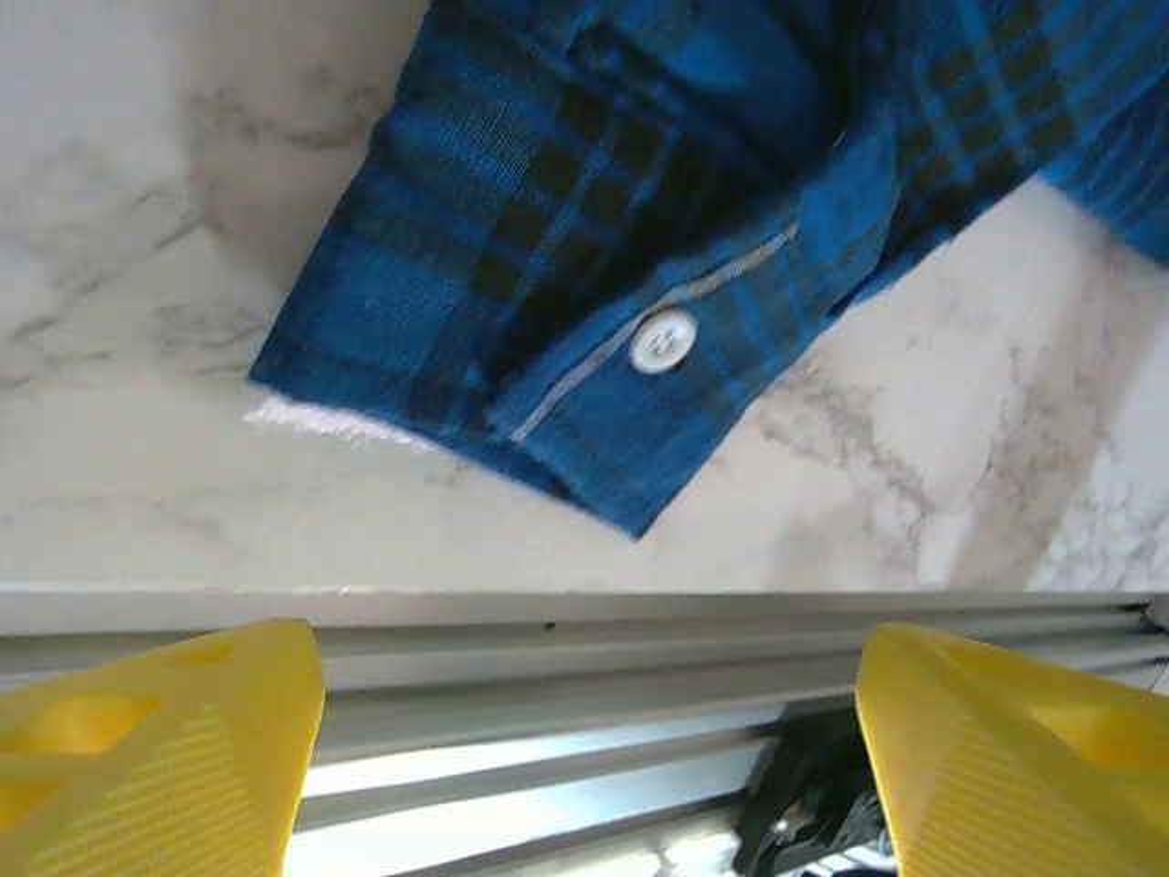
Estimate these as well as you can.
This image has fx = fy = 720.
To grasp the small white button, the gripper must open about 0.5 in.
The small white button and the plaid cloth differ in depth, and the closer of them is the plaid cloth.
